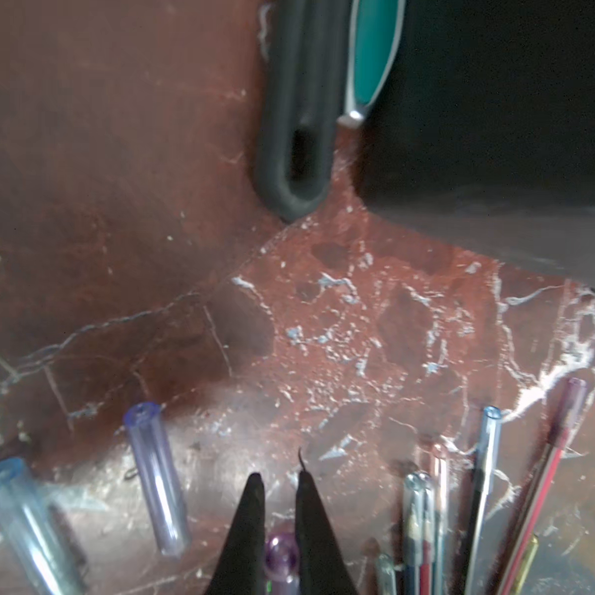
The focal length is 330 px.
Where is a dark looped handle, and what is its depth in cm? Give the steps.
Location: (293, 129)
Edges: (263, 102), (341, 114)
Size in pixels = √((341 − 263)² + (114 − 102)²) = 79 px
Physical size ≈ 2.3 cm
Depth = focal length × physical size ÷ size in pixels = 330 × 2.3 ÷ 79 = 9.6 cm
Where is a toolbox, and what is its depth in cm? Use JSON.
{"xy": [551, 154], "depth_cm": 6.5}
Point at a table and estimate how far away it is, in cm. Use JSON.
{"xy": [9, 232], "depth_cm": 8.0}
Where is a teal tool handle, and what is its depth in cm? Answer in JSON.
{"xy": [372, 51], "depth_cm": 10.2}
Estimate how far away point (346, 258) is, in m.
0.127
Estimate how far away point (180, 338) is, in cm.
10.4
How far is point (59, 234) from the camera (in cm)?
8.5
